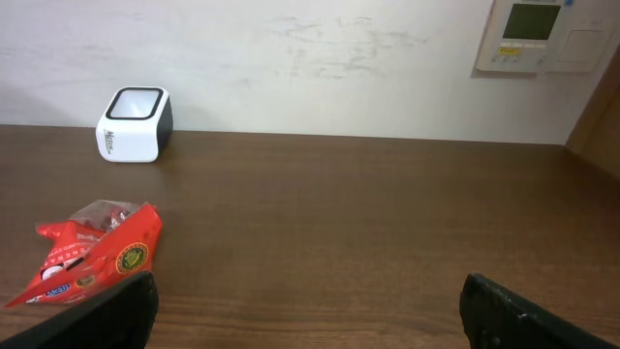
Query: I need the actual distance from the point at <467, 169> to the point at <598, 73>, not the on-screen one. Use millimetres. Number only.
Result: 321
Query: The point at <598, 73>: how much farther than the point at <138, 229> (millimetres)? Number only.
Result: 270
Query: How far is the point at <329, 129> from where the picture was taken (millimetres)? Number only.
Result: 624
Query: Taking depth into account, what's the distance between the point at <185, 103> and the point at <329, 129> (millimetres)? Number only.
Result: 280
Query: Depth to the point at <185, 103>, please. Use millimetres. Number only.
Result: 593
